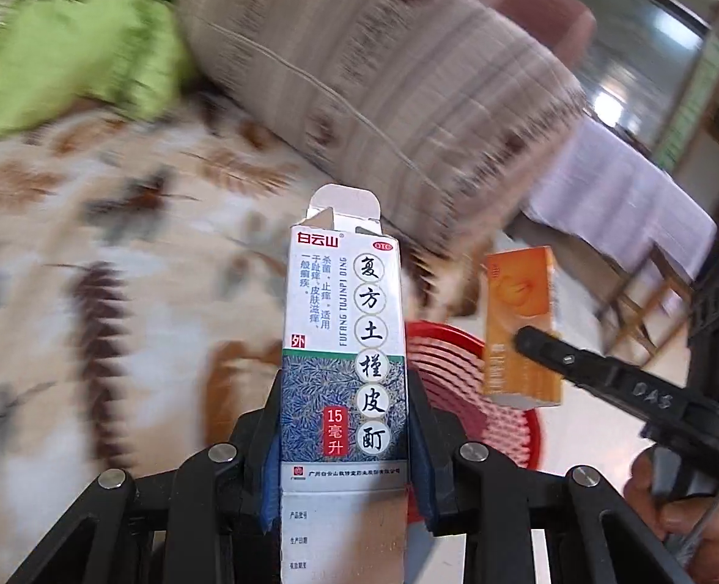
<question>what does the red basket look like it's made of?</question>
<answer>plastic</answer>
<question>Camera-to-basket located at (x=447, y=365) range? In millimeters, please. A rough figure will do. Format: JSON</question>
<answer>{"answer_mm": 421}</answer>
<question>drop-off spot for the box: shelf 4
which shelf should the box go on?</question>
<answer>shelf 4</answer>
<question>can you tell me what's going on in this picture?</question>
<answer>a black gripper is holding a box with chinese writing on it near a bed with a leaf-patterned cover, while another gripper on the right holds an orange box near a red basket.</answer>
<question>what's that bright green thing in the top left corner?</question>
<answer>it looks like a crumpled piece of bright green fabric.</answer>
<question>What's the distance to the white-and-blue medicine box located at (x=343, y=365) from the camera position? In millimeters, please. A rough figure will do. Format: JSON</question>
<answer>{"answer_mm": 97}</answer>
